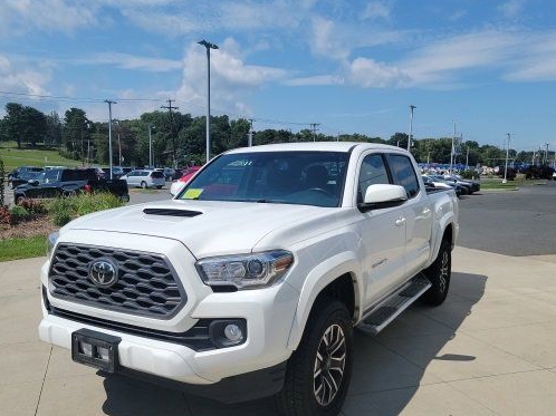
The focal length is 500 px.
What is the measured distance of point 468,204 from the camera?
26032mm

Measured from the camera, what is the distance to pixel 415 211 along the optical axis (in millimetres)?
4909

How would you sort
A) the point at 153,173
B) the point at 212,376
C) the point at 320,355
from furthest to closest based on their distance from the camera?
the point at 153,173
the point at 320,355
the point at 212,376

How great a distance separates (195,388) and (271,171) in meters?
2.10

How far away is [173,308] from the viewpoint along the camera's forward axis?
2622 millimetres

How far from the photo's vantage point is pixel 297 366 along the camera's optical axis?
2880 millimetres

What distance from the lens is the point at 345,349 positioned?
331 centimetres

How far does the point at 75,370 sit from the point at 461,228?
515 inches

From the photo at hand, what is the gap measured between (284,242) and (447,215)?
150 inches

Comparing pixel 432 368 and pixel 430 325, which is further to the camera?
pixel 430 325

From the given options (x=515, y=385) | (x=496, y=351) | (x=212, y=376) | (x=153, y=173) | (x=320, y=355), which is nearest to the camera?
(x=212, y=376)

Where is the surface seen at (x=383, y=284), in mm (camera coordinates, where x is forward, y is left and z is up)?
(4121, -869, -638)

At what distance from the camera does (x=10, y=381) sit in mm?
3805

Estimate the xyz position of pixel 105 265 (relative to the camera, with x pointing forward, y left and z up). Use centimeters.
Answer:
(280, 99, -33)

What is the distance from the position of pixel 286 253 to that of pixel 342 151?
1618mm

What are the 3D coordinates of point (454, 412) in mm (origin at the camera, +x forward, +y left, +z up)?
(3478, -1238, -1431)

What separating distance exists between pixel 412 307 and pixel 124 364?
14.0 feet

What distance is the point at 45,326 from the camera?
3.06 meters

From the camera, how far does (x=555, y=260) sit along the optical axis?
31.4 ft

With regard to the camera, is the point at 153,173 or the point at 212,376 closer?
the point at 212,376

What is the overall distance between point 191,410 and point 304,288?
4.47 ft

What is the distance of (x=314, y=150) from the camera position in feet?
14.0
